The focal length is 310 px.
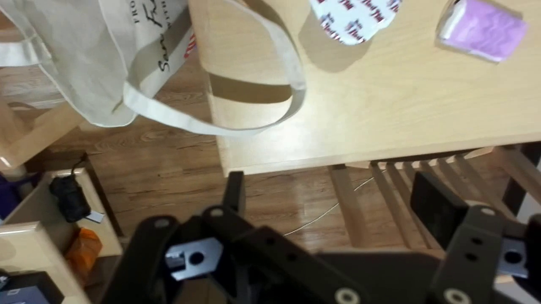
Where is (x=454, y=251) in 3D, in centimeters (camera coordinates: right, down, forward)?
(5.2, 2.8, 8.9)

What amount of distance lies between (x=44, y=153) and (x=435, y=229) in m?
1.597

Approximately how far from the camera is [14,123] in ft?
1.350

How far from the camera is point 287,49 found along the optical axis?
425 millimetres

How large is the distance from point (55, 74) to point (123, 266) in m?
0.443

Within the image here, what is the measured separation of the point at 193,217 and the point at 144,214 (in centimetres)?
159.4

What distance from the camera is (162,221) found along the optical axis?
10.6 cm

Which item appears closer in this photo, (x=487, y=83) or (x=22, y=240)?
(x=487, y=83)

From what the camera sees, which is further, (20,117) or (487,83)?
(487,83)

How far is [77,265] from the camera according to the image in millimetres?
1279

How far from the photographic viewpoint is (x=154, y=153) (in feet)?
4.539

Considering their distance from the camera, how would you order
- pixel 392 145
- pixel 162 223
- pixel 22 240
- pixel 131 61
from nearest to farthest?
pixel 162 223 < pixel 131 61 < pixel 392 145 < pixel 22 240

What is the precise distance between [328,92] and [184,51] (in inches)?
10.11

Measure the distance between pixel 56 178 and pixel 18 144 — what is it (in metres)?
1.005

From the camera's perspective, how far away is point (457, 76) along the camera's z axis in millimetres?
478

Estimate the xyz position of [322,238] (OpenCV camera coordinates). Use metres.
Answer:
(0.285, 0.492, 1.776)

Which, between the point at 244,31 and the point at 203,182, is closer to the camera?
the point at 244,31

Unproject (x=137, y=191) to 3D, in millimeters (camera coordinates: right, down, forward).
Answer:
(-644, 188, 1482)

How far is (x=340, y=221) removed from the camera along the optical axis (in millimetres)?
1715

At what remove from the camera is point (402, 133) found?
1.709 ft

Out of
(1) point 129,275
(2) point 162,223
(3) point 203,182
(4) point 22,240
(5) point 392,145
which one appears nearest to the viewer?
(1) point 129,275

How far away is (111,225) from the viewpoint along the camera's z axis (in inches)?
56.79

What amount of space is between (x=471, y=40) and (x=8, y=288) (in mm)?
1479
